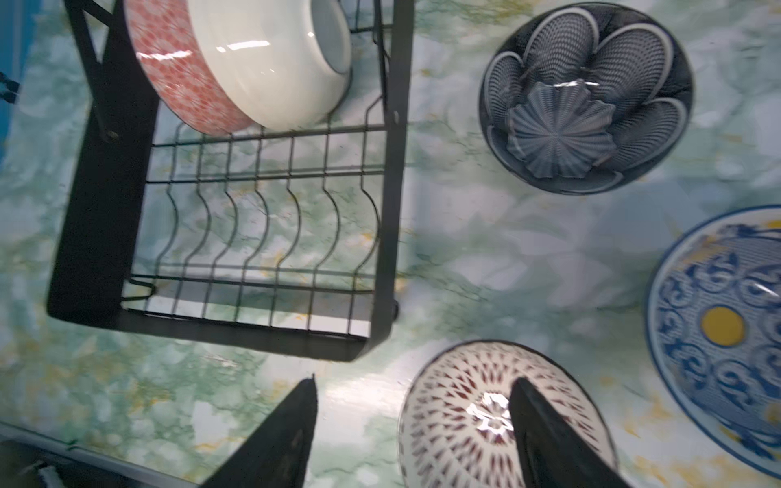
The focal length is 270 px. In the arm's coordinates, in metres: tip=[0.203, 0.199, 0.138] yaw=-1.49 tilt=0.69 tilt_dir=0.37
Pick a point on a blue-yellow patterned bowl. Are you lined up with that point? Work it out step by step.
Blue-yellow patterned bowl: pixel (718, 325)
Going straight down, the gripper lands at: (444, 339)
Error right in the picture ≈ 0.175 m
Error up in the picture ≈ 0.014 m
Picture right, in the arm's axes = (cos(yaw), sin(yaw)) = (cos(-1.49), sin(-1.49)) = (0.081, -0.997)
Picture up, in the arm's axes = (-sin(yaw), cos(yaw)) = (0.997, 0.081)
Move = error right × picture right + error up × picture up = 0.175 × (0.081, -0.997) + 0.014 × (0.997, 0.081) = (0.028, -0.173) m
Goal = tip + move = (0.203, 0.199) + (0.028, -0.173) = (0.231, 0.026) m
Length of the move = √(0.028² + (-0.173)²) = 0.175 m
Lined up (within 0.02 m)? 0.175 ≥ 0.02, so no
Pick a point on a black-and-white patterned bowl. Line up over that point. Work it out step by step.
Black-and-white patterned bowl: pixel (568, 122)
Going straight down, the gripper lands at: (444, 339)
Error right in the picture ≈ 0.096 m
Error up in the picture ≈ 0.148 m
Picture right, in the arm's axes = (cos(yaw), sin(yaw)) = (cos(-1.49), sin(-1.49)) = (0.081, -0.997)
Picture up, in the arm's axes = (-sin(yaw), cos(yaw)) = (0.997, 0.081)
Move = error right × picture right + error up × picture up = 0.096 × (0.081, -0.997) + 0.148 × (0.997, 0.081) = (0.155, -0.084) m
Goal = tip + move = (0.203, 0.199) + (0.155, -0.084) = (0.358, 0.115) m
Length of the move = √(0.155² + (-0.084)²) = 0.176 m
Lined up before moving (within 0.02 m)? 0.176 ≥ 0.02, so no
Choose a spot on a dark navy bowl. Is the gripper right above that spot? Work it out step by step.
Dark navy bowl: pixel (583, 96)
Going straight down, the gripper lands at: (444, 339)
Error right in the picture ≈ 0.105 m
Error up in the picture ≈ 0.162 m
Picture right, in the arm's axes = (cos(yaw), sin(yaw)) = (cos(-1.49), sin(-1.49)) = (0.081, -0.997)
Picture up, in the arm's axes = (-sin(yaw), cos(yaw)) = (0.997, 0.081)
Move = error right × picture right + error up × picture up = 0.105 × (0.081, -0.997) + 0.162 × (0.997, 0.081) = (0.170, -0.092) m
Goal = tip + move = (0.203, 0.199) + (0.170, -0.092) = (0.373, 0.107) m
Length of the move = √(0.170² + (-0.092)²) = 0.193 m
Lined up (within 0.02 m)? 0.193 ≥ 0.02, so no
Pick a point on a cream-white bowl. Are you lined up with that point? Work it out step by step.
Cream-white bowl: pixel (271, 63)
Going straight down, the gripper lands at: (444, 339)
Error right in the picture ≈ -0.098 m
Error up in the picture ≈ 0.169 m
Picture right, in the arm's axes = (cos(yaw), sin(yaw)) = (cos(-1.49), sin(-1.49)) = (0.081, -0.997)
Picture up, in the arm's axes = (-sin(yaw), cos(yaw)) = (0.997, 0.081)
Move = error right × picture right + error up × picture up = -0.098 × (0.081, -0.997) + 0.169 × (0.997, 0.081) = (0.161, 0.111) m
Goal = tip + move = (0.203, 0.199) + (0.161, 0.111) = (0.364, 0.310) m
Length of the move = √(0.161² + 0.111²) = 0.196 m
Lined up (within 0.02 m)? 0.196 ≥ 0.02, so no
